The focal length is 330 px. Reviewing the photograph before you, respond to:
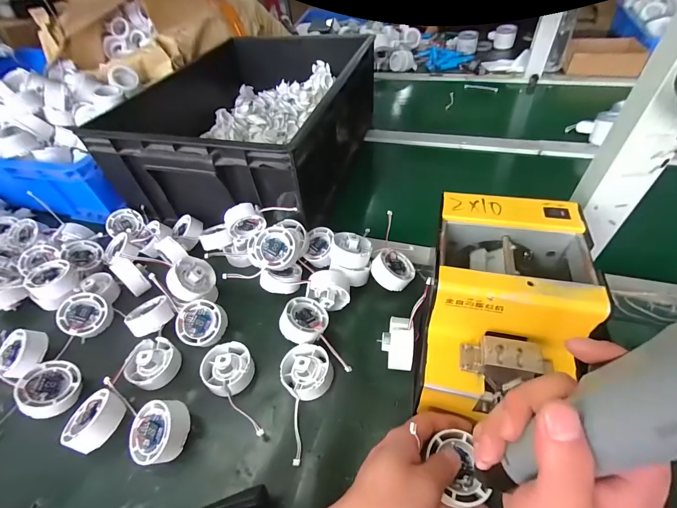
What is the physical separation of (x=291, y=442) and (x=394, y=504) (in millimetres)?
135

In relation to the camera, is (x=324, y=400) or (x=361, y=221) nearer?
(x=324, y=400)

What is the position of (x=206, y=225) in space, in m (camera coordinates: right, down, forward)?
(-0.209, -0.046, 0.523)

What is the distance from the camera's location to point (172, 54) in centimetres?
65.4

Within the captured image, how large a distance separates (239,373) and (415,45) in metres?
1.09

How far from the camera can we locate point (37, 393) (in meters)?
0.35

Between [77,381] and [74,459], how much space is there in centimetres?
8.2

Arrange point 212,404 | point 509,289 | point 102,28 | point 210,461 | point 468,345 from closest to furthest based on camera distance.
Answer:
point 509,289
point 468,345
point 210,461
point 212,404
point 102,28

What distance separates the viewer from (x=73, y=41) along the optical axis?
0.74m

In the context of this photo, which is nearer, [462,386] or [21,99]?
[462,386]

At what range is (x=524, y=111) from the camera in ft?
2.93

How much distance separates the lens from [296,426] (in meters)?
0.33

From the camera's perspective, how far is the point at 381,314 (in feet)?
1.37

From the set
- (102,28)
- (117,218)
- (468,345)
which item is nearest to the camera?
(468,345)

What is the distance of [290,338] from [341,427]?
0.11 metres

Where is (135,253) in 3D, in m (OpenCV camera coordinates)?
(-0.306, -0.001, 0.495)

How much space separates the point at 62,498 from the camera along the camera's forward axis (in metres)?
0.31

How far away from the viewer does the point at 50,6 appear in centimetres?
136.6

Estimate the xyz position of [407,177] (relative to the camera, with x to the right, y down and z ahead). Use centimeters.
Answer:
(25.4, -28.1, 120.2)

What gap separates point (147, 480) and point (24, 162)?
0.55 meters

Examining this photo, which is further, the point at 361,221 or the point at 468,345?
the point at 361,221

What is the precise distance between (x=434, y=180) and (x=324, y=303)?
3.020 feet

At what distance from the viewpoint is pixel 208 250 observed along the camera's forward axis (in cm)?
50.0
